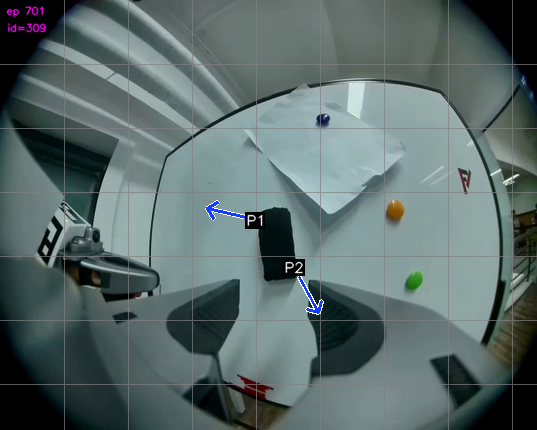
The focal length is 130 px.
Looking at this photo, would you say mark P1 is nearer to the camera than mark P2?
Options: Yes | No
No
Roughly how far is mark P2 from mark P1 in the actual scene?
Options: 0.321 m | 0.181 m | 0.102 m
0.321 m
